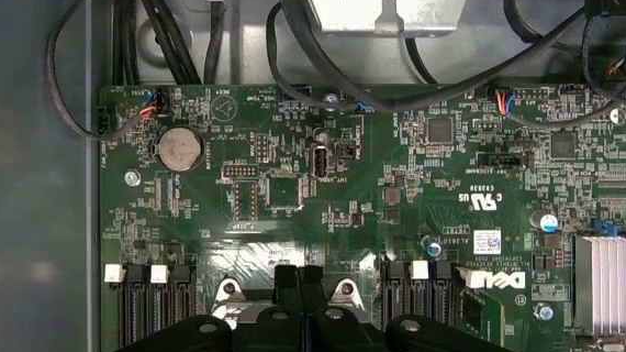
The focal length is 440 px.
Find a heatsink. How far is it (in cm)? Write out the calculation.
Pixel: (600, 255)
Endpoints: (601, 237), (601, 334)
Size in pixels = 334 − 237 = 97 px
Physical size ≈ 4.6 cm
Distance from the camera = focal length × physical size / size in pixels = 440 × 4.6 / 97 = 20.9 cm
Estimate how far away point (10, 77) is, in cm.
14.4
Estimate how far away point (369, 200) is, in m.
0.21
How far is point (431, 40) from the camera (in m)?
0.22
